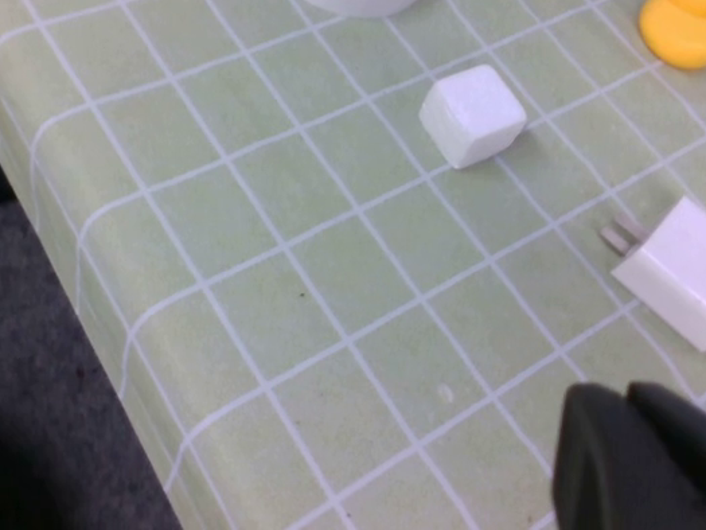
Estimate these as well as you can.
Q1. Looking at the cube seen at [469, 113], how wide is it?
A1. ~4.2 centimeters

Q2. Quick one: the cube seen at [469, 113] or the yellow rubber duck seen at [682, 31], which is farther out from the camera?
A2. The yellow rubber duck

